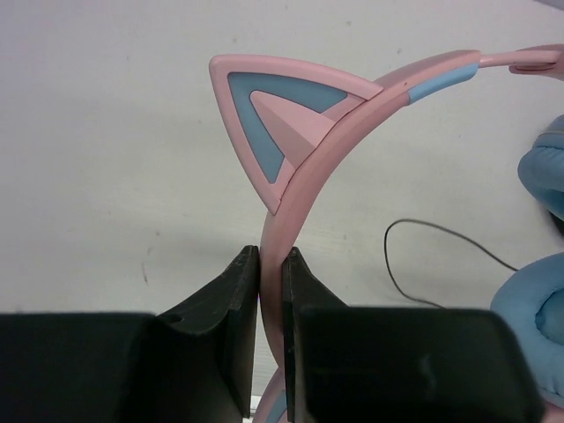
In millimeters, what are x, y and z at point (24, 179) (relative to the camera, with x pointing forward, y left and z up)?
(401, 307, 43)

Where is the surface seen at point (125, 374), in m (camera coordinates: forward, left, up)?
(0.032, 0.015, -0.015)

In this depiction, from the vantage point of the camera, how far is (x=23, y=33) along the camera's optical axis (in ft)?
1.403

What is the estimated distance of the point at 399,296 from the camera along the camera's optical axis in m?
0.473

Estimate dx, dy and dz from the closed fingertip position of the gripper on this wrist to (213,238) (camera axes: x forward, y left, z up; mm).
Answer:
(286, 83, -12)

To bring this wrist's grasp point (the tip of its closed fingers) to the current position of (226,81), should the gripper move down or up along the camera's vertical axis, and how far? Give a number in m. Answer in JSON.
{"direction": "up", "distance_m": 0.057}

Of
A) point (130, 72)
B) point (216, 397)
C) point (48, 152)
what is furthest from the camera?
point (130, 72)

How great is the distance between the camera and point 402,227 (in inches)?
19.32

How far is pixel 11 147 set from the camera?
0.404m

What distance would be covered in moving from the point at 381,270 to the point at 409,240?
6.3 centimetres

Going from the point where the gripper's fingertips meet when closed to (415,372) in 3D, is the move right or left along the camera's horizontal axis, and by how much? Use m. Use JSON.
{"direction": "right", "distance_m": 0.018}

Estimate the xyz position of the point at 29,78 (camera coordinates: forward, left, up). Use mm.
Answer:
(420, 315, 170)

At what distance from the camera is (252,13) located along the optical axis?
0.498m

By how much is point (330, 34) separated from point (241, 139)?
48.5cm

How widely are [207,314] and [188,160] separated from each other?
0.394 meters

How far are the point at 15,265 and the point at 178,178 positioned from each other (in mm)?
206

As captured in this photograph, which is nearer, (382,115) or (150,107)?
(382,115)

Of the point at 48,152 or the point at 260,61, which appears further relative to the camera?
the point at 48,152

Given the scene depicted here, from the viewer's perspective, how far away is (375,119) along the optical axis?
110mm

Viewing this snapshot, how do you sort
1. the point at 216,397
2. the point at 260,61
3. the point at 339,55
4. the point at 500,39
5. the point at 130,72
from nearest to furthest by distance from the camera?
the point at 216,397, the point at 260,61, the point at 130,72, the point at 339,55, the point at 500,39

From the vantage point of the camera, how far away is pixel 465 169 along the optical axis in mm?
529

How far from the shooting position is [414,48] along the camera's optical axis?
547 millimetres

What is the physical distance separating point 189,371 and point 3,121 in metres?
0.498

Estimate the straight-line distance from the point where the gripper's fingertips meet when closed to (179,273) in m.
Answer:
0.302

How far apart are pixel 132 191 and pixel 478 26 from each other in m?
0.616

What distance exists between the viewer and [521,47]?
591 mm

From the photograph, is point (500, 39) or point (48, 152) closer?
point (48, 152)
